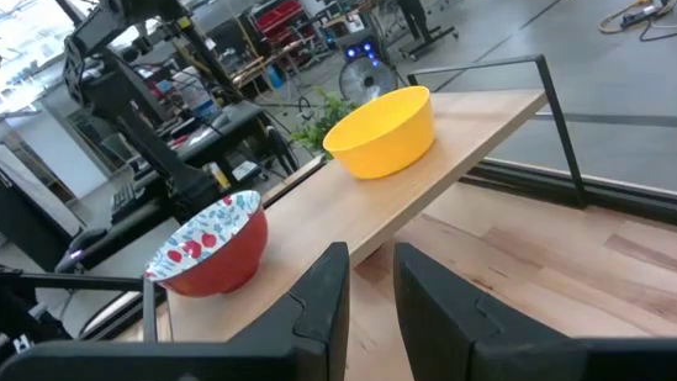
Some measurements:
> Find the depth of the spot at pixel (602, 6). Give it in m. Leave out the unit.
3.259
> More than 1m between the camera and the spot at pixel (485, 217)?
No
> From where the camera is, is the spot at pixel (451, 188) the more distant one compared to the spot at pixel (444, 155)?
Yes
